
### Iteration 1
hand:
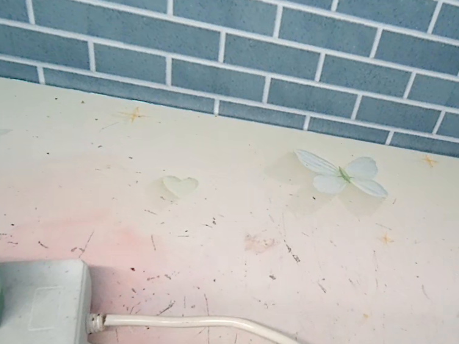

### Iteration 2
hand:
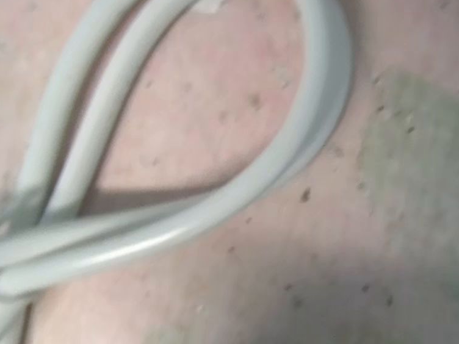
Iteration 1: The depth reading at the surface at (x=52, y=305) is 26 cm.
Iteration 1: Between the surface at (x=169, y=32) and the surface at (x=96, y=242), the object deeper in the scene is the surface at (x=169, y=32).
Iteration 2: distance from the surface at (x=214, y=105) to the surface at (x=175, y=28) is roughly 2 cm
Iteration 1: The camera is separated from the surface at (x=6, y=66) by 58 cm.
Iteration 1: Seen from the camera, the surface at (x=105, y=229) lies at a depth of 36 cm.
